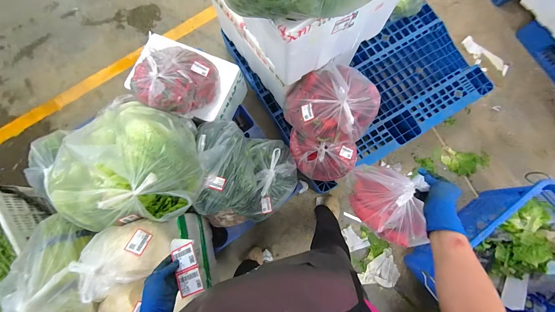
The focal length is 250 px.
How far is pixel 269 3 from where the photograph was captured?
0.531 metres

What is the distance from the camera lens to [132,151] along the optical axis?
711 millimetres

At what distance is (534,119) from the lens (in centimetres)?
143.1

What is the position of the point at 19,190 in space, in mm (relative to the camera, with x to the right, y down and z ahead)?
(-1171, 158, 1117)

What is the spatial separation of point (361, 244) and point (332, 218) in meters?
0.270

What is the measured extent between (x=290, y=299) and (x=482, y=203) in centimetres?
138.3

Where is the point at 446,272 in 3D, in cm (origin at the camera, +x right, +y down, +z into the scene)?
(28.4, 19.5, 41.3)

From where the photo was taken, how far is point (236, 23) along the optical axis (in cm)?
105.0

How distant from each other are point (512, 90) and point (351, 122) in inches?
49.38

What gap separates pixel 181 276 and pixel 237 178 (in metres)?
0.497

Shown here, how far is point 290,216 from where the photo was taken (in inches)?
54.30

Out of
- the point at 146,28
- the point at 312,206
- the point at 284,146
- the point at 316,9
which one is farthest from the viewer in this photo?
the point at 146,28

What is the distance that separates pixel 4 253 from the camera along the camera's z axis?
1063 millimetres

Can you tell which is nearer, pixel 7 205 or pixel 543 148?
pixel 7 205

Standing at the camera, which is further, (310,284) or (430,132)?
(430,132)

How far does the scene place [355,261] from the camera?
4.238ft

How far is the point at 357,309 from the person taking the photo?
0.256 m

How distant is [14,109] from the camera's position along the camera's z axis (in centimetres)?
154.6

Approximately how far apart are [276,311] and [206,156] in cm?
75.5

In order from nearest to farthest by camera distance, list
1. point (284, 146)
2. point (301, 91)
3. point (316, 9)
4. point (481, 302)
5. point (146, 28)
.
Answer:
1. point (481, 302)
2. point (316, 9)
3. point (301, 91)
4. point (284, 146)
5. point (146, 28)

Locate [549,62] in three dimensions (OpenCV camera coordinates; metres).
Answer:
(1.632, -0.562, 1.476)

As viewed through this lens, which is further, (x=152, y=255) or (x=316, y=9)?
(x=152, y=255)

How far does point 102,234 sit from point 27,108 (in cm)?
148.0
